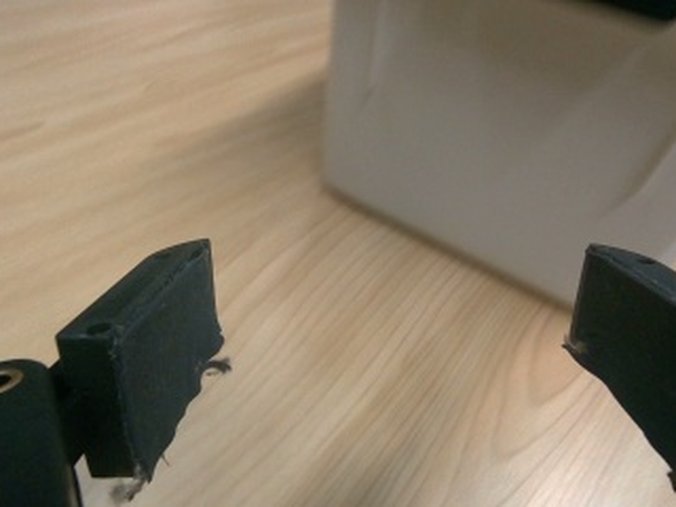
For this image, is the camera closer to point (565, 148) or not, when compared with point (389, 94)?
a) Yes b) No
a) Yes
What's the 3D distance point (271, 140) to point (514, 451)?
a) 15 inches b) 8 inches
b) 8 inches
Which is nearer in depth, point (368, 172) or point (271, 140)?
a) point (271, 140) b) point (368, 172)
b) point (368, 172)
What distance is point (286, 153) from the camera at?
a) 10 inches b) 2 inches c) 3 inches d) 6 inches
a) 10 inches
